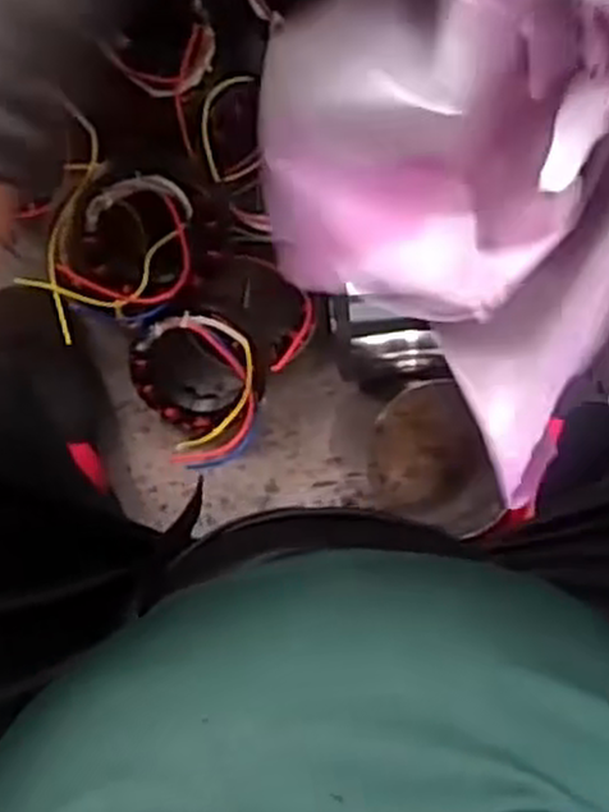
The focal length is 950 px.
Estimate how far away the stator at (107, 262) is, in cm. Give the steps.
Opposite edges: (177, 178), (63, 338)
Physical size ≈ 14.9 cm
Size in pixels = √((177 - 63)² + (338 - 178)²) = 196 px
Depth = focal length × physical size / size in pixels = 950 × 14.9 / 196 = 72.2 cm
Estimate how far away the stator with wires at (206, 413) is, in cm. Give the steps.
Opposite edges: (197, 312), (197, 469)
Physical size ≈ 13.1 cm
Size in pixels = 469 - 312 = 157 px
Depth = focal length × physical size / size in pixels = 950 × 13.1 / 157 = 79.3 cm
